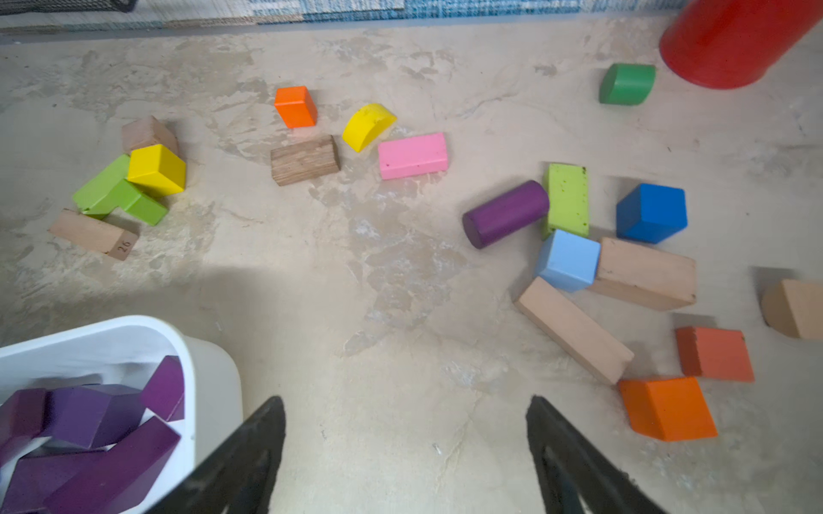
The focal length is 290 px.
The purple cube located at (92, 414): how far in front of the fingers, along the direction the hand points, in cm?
around 6.6 centimeters

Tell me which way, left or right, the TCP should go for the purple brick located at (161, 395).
left

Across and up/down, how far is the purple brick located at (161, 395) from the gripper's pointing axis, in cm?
left by 17.3 centimeters, down by 8.4 centimeters

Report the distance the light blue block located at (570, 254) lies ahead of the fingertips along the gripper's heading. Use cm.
around 11.6 centimeters

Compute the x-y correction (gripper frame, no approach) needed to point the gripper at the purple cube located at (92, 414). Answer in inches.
left by 8.5 inches, down by 3.6 inches

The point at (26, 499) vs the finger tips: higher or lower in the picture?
lower

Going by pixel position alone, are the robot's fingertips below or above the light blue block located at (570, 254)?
below

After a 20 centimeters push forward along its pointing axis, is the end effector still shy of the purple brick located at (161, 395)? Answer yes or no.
no

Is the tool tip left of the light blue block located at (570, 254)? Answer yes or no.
yes

